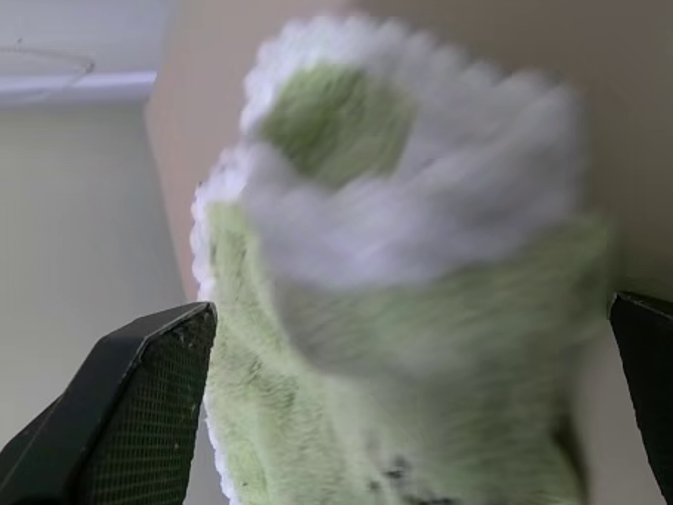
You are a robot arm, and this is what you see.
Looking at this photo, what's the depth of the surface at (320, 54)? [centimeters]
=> 10.6 centimeters
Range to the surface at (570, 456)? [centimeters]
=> 9.7 centimeters
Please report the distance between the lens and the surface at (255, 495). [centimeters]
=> 17.2 centimeters
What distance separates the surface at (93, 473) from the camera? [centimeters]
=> 6.0 centimeters
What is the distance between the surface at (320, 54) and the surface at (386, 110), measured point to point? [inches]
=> 0.8 inches
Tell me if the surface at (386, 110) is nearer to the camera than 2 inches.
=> no
